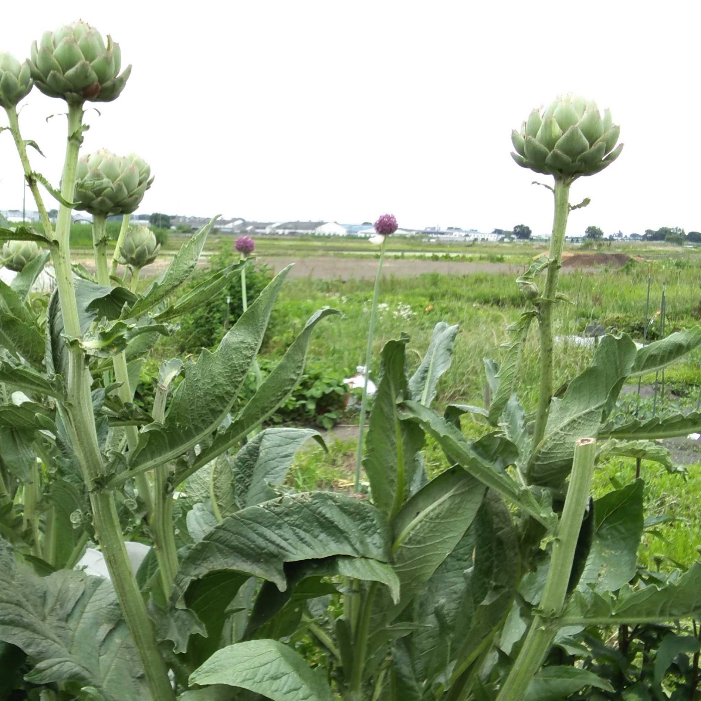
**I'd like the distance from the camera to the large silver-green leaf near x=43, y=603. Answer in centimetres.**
It's 141.4 centimetres away.

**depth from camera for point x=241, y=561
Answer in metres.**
Point x=241, y=561 sits about 1.297 metres away.

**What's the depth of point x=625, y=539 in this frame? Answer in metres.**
That's 1.408 metres.

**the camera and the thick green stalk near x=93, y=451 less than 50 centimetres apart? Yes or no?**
No

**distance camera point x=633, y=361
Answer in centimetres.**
Point x=633, y=361 sits about 133.6 centimetres away.

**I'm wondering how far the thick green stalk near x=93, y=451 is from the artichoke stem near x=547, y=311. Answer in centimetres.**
Approximately 53.5 centimetres.

